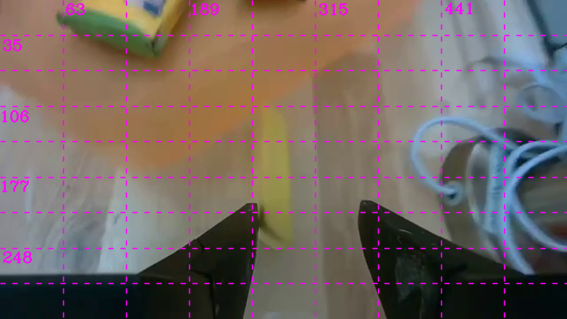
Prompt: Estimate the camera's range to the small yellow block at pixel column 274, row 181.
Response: 12.7 cm

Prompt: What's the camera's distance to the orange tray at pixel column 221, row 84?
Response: 14.1 cm

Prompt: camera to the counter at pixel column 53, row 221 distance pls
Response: 10.3 cm

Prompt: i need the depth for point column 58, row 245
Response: 10.1 cm

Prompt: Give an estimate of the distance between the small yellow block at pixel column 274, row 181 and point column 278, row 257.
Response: 3.3 cm

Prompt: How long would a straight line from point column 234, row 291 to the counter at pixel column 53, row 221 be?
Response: 7.8 cm

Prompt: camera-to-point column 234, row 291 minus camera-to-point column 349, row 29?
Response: -11.2 cm

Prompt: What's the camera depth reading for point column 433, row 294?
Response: 6.2 cm

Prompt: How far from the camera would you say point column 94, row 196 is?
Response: 10.9 cm

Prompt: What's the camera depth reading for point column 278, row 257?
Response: 12.3 cm

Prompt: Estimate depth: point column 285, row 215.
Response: 12.3 cm

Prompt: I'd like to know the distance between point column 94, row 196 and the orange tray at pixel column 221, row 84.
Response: 7.3 cm

